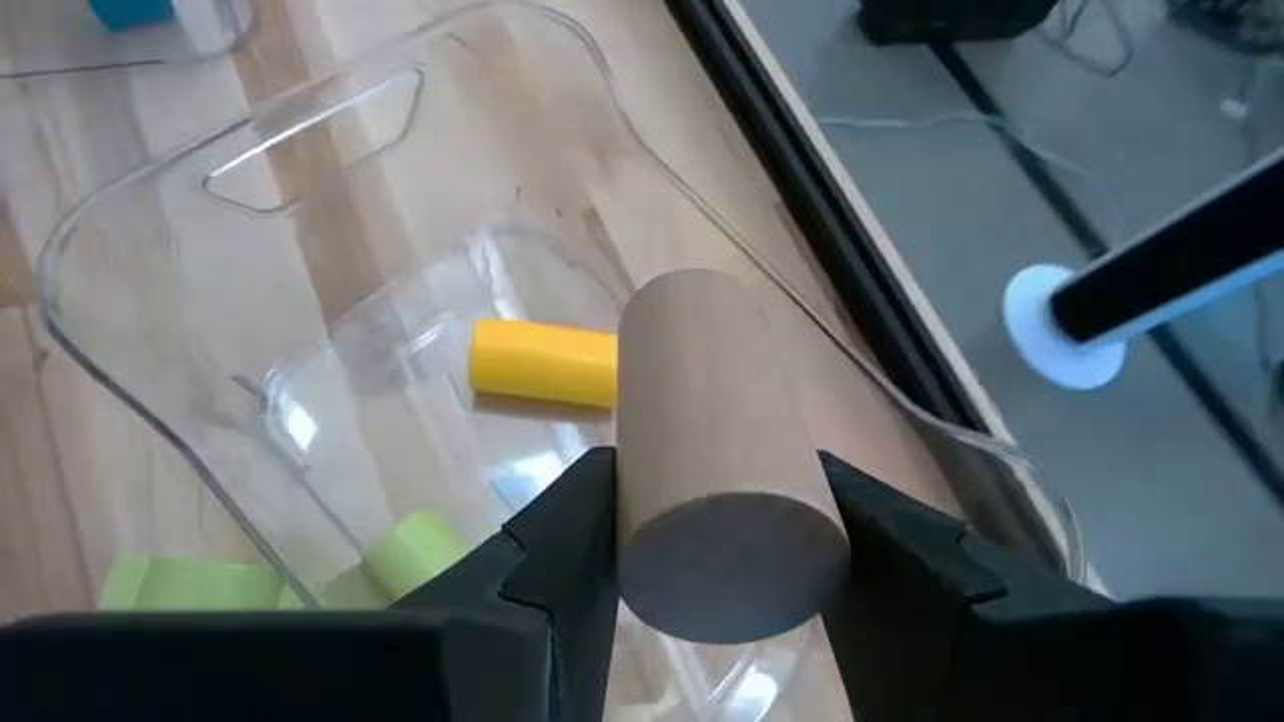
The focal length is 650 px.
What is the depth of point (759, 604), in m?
0.087
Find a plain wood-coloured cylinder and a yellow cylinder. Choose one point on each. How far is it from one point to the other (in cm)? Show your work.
Plain wood-coloured cylinder: pixel (723, 472), depth ≈ 8.0 cm
Yellow cylinder: pixel (544, 362), depth ≈ 24.9 cm
Gap in the image plane ≈ 5.2 cm
Depth gap = 24.9 - 8.0 = 16.9 cm
Straight-line distance = sqrt(gap in the image plane^2 + depth gap^2) = sqrt(5.2^2 + 16.9^2) = 17.7 cm
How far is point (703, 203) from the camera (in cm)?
33.2
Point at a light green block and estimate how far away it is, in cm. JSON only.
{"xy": [412, 546], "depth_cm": 21.8}
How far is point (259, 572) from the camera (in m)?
0.226
